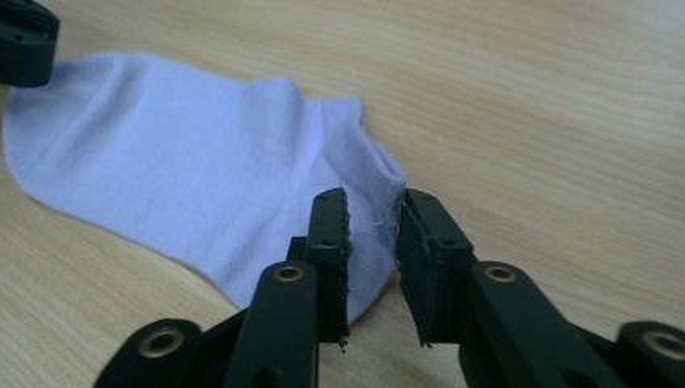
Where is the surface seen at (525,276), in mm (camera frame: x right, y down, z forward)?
(34, 15, 66)

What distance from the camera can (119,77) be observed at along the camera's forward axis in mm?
159

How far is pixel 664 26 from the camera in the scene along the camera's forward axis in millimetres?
164

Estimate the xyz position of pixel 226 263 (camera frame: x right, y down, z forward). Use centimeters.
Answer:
(-4.0, 2.4, 12.0)

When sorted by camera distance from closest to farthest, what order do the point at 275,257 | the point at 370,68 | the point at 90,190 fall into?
the point at 275,257 < the point at 90,190 < the point at 370,68

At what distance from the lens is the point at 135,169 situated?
13.9 cm

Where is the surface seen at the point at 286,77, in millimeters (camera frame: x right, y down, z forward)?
(-26, -53, 161)

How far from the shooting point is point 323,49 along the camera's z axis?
6.65 inches

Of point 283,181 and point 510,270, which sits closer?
point 510,270

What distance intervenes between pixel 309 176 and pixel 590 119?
117 millimetres

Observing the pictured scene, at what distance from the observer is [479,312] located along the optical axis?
0.06 meters

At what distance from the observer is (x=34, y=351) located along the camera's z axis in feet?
0.37

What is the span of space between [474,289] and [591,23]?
0.17 m

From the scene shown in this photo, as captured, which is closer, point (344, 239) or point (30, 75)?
point (344, 239)

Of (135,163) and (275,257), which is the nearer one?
(275,257)

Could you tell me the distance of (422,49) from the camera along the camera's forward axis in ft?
0.54

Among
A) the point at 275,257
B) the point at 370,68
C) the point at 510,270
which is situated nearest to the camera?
the point at 510,270

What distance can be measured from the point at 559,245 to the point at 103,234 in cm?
16.3

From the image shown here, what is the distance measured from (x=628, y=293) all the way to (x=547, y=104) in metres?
0.08

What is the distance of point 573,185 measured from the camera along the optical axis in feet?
0.42

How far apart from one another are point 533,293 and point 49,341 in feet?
0.46

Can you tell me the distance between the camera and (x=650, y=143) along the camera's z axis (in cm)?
13.6

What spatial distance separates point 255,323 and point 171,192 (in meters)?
0.10
